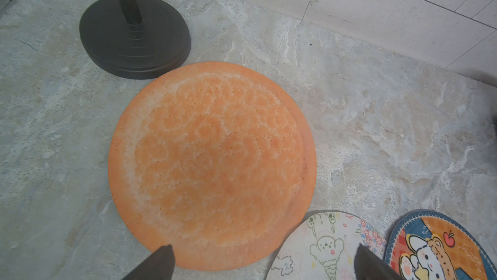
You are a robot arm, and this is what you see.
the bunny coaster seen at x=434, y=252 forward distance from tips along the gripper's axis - 7.9 centimeters
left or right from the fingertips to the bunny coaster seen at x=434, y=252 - right
